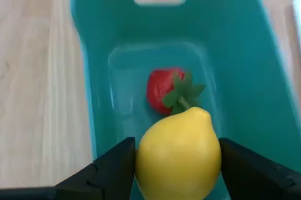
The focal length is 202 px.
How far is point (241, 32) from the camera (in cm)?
12.8
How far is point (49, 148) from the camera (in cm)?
13.2
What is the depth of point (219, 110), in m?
0.151
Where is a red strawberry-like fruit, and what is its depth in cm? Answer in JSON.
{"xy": [163, 91], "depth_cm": 13.0}
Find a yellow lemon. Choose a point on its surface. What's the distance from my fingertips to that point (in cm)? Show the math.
Where the fingertips would meet: pixel (180, 149), depth ≈ 11.0 cm
Yellow lemon: pixel (178, 158), depth ≈ 8.2 cm
Ahead = object depth − fingertip depth = 8.2 − 11.0 = -2.8 cm
Right of the fingertips ≈ -0.3 cm
Down from the fingertips ≈ -0.1 cm
Total distance = √(ahead² + right² + down²) = √((-2.8)² + (-0.3)² + (-0.1)²) = 2.8 cm
